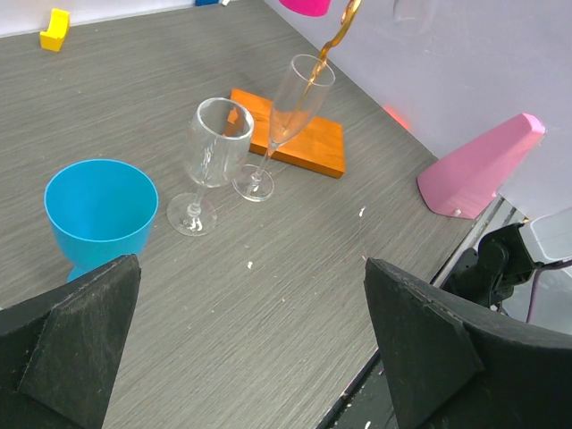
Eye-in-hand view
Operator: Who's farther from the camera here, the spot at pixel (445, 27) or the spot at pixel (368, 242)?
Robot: The spot at pixel (445, 27)
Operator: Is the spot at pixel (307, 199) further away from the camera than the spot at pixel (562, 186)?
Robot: No
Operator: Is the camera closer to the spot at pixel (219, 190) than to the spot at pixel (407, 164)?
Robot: Yes
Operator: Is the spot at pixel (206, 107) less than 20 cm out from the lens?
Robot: No
